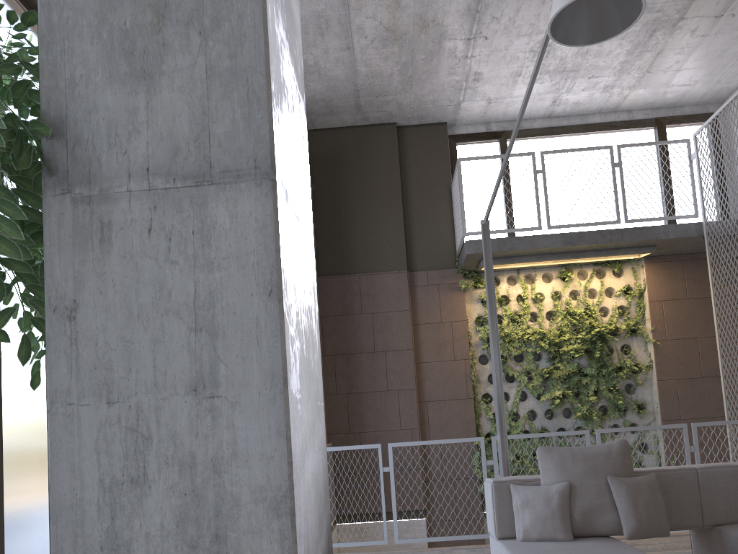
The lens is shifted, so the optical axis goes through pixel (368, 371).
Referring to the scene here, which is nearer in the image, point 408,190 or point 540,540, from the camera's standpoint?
point 540,540

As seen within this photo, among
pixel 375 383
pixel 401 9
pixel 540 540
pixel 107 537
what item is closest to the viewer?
pixel 107 537

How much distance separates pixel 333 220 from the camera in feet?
27.0

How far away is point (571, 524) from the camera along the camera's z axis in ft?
12.0

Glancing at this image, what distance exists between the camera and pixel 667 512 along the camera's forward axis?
381 centimetres

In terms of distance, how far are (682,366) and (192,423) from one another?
808 centimetres

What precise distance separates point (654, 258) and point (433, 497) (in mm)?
4140

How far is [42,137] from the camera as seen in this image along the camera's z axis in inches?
43.1

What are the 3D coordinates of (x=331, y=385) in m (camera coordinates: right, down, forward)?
(-0.47, 0.17, 8.03)

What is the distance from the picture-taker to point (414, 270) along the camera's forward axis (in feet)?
27.0

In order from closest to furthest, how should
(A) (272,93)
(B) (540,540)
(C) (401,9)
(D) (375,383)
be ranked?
(A) (272,93), (B) (540,540), (C) (401,9), (D) (375,383)

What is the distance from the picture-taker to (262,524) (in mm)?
1019

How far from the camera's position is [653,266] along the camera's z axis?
8044 mm

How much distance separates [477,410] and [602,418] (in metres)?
1.60

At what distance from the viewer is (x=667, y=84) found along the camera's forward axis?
781 cm

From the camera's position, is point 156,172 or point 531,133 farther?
point 531,133

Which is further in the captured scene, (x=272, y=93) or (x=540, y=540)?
(x=540, y=540)

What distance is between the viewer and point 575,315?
8.21 m

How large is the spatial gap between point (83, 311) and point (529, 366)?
24.8 ft

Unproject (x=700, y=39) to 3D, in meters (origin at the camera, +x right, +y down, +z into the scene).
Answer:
(3.61, -3.63, 6.89)

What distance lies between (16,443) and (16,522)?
0.48 m

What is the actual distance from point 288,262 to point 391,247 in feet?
23.5

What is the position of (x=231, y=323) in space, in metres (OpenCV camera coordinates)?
(-0.23, -0.08, 1.05)
